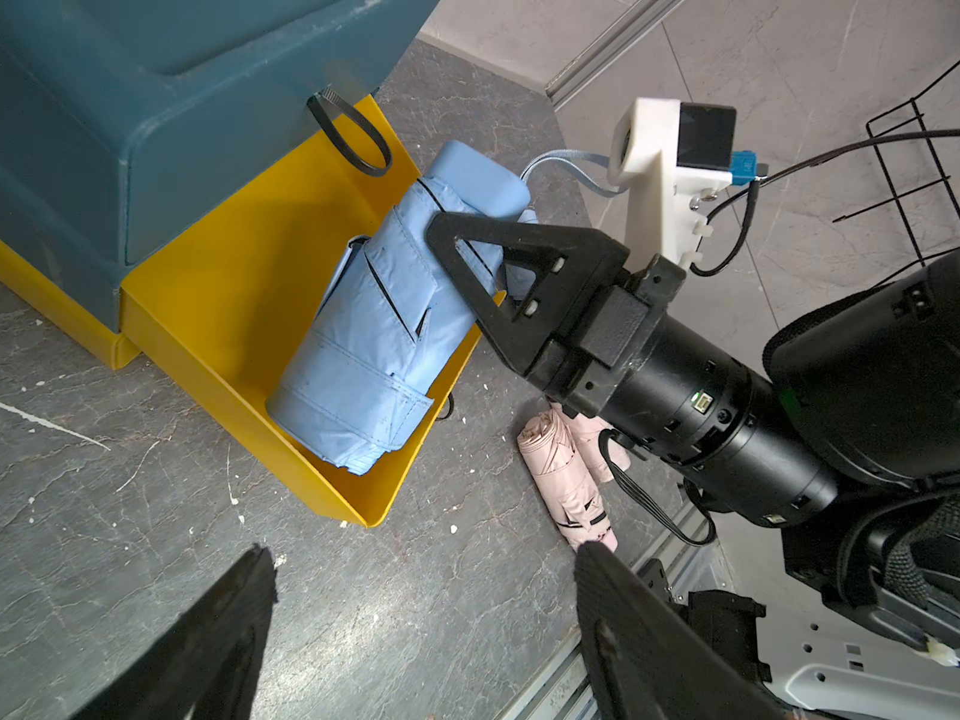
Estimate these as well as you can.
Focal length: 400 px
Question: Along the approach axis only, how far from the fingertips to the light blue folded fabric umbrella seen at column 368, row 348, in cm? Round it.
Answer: 11 cm

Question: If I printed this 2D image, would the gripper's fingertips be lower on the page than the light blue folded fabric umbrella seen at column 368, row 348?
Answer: yes

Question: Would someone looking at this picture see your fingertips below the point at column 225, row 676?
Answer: no

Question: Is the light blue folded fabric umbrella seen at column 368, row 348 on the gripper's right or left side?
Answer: left

